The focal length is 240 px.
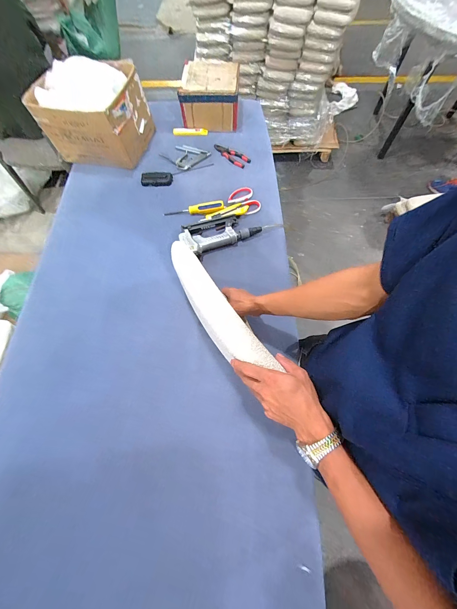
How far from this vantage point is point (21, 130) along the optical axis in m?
1.447

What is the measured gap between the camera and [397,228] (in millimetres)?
308

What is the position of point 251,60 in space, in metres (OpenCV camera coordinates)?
(0.137, -1.483, 1.447)

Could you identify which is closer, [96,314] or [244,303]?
[244,303]

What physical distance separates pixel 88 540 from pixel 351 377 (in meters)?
0.549

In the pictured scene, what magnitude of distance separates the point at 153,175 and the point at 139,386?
72.9 centimetres

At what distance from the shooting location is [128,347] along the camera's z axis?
23.94 inches

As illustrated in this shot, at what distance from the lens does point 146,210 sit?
79.4 cm

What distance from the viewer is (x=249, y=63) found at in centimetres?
146.7

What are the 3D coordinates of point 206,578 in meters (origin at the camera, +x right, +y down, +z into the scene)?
(-0.040, 0.497, 0.432)

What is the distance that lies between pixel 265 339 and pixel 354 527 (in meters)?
0.388

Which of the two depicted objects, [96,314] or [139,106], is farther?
[139,106]

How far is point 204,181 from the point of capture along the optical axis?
2.776 feet

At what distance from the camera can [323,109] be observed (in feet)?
5.541

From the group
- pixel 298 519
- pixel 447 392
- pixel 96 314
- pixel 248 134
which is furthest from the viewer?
pixel 248 134

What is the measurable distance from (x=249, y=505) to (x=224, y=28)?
7.121 feet

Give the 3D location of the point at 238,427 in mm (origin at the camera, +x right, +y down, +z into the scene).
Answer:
(23, 280, 542)

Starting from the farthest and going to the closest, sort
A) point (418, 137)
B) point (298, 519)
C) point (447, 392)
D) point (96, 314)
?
point (418, 137) > point (96, 314) > point (298, 519) > point (447, 392)

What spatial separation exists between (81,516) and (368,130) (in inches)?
113.85

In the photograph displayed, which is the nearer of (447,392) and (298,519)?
(447,392)

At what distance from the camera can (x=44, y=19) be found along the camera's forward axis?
1.424 meters

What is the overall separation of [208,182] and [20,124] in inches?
56.64

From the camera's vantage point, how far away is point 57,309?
26.68 inches
